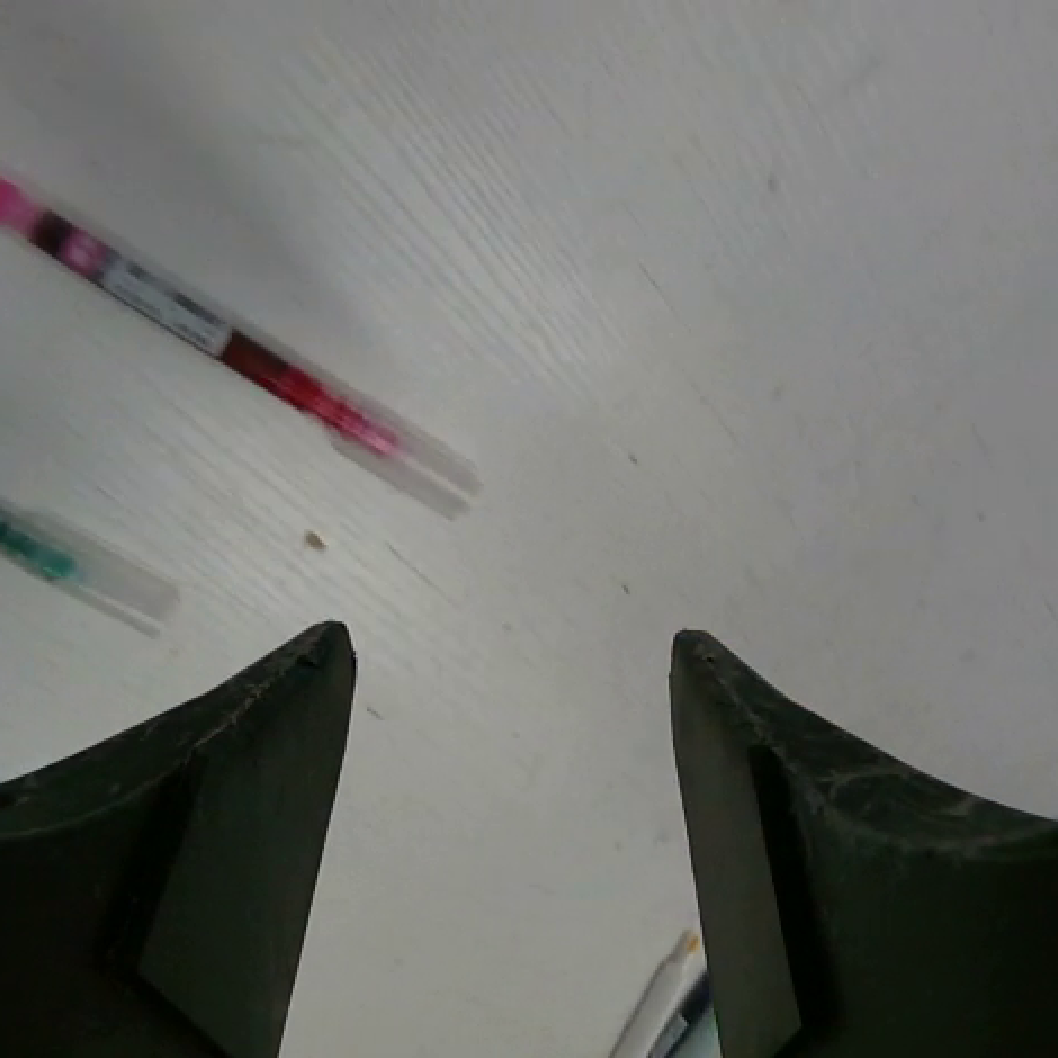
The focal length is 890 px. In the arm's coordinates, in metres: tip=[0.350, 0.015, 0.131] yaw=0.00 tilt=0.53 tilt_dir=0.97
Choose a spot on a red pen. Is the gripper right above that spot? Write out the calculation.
Red pen: at (388, 440)
Going straight down, the gripper lands at: (391, 432)
Offset right in the picture ≈ -0.001 m
Offset up in the picture ≈ -0.002 m
Picture right, in the arm's axes = (cos(yaw), sin(yaw)) = (cos(0.00), sin(0.00)) = (1.000, 0.000)
Picture up, in the arm's axes = (-sin(yaw), cos(yaw)) = (0.000, 1.000)
Move = offset right · picture right + offset up · picture up = -0.001 · (1.000, 0.000) + (-0.002) · (0.000, 1.000) = (-0.001, -0.002) m
New position = tip + move = (0.350, 0.015) + (-0.001, -0.002) = (0.349, 0.013) m
Length of the move = √((-0.001)² + (-0.002)²) = 0.002 m
Lined up (within 0.02 m)? 0.002 < 0.02, so yes
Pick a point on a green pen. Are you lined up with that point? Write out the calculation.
Green pen: at (48, 550)
Going straight down, the gripper lands at: (391, 432)
Offset right in the picture ≈ -0.095 m
Offset up in the picture ≈ -0.024 m
Picture right, in the arm's axes = (cos(yaw), sin(yaw)) = (cos(0.00), sin(0.00)) = (1.000, 0.000)
Picture up, in the arm's axes = (-sin(yaw), cos(yaw)) = (0.000, 1.000)
Move = offset right · picture right + offset up · picture up = -0.095 · (1.000, 0.000) + (-0.024) · (0.000, 1.000) = (-0.095, -0.024) m
New position = tip + move = (0.350, 0.015) + (-0.095, -0.024) = (0.255, -0.009) m
Length of the move = √((-0.095)² + (-0.024)²) = 0.098 m
Lined up (within 0.02 m)? 0.098 ≥ 0.02, so no
